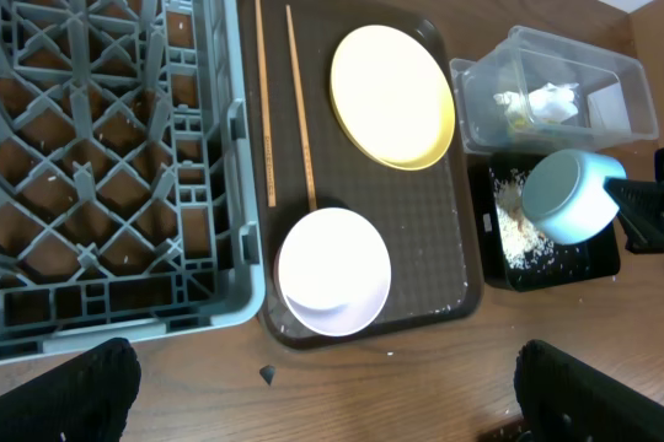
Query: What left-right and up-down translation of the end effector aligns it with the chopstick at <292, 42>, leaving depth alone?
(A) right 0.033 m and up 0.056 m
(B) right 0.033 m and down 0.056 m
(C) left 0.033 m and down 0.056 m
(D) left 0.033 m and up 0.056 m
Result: (D) left 0.033 m and up 0.056 m
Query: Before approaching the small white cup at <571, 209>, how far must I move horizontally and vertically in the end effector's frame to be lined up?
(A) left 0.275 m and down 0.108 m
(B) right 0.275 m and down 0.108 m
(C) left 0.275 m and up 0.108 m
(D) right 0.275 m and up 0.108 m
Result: (B) right 0.275 m and down 0.108 m
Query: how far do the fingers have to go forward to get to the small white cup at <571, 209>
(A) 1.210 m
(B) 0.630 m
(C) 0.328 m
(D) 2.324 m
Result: (C) 0.328 m
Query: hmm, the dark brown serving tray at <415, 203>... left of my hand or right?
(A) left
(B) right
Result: (B) right
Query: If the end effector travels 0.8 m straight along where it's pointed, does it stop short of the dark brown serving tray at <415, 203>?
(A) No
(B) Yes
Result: (A) No
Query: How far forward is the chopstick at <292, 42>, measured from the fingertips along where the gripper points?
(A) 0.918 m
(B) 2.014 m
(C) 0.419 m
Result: (C) 0.419 m
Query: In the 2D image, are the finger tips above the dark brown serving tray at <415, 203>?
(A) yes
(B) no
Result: (B) no
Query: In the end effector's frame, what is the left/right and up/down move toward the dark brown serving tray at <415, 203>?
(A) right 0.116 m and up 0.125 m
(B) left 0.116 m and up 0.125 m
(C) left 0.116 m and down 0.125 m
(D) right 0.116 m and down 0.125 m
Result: (D) right 0.116 m and down 0.125 m
